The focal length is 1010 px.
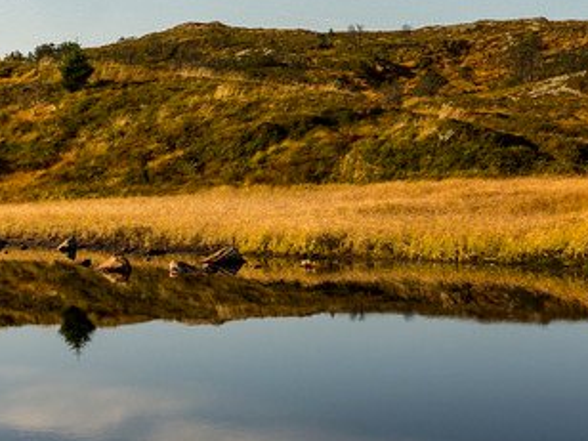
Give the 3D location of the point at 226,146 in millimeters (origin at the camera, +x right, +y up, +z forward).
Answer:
(-3593, 4263, 62891)

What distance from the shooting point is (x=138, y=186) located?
59262 mm

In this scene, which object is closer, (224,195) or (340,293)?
(340,293)

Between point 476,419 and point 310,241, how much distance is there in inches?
839

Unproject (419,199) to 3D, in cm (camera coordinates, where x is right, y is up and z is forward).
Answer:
(485, 84, 3951)

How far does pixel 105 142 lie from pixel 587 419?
57616mm

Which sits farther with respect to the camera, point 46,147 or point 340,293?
point 46,147

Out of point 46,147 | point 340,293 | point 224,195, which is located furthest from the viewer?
point 46,147

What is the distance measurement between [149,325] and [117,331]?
0.82 meters

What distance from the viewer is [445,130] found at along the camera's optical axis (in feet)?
187

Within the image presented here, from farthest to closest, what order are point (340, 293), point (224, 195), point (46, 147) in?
point (46, 147) > point (224, 195) > point (340, 293)

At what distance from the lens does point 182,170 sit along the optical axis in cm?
6115

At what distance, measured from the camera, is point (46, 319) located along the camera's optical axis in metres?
25.1

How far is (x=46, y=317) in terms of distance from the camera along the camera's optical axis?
25.4 m

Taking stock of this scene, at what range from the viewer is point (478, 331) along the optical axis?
804 inches

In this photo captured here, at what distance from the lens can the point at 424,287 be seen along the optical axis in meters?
27.0

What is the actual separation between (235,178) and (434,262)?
2793cm

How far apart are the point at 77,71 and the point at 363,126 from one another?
86.1 ft

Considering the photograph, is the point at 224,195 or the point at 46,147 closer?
the point at 224,195

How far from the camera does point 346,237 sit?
3455 cm

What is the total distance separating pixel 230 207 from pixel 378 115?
23604mm

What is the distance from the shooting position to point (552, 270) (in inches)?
1130

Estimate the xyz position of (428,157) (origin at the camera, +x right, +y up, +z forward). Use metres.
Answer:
(7.22, 3.41, 54.68)
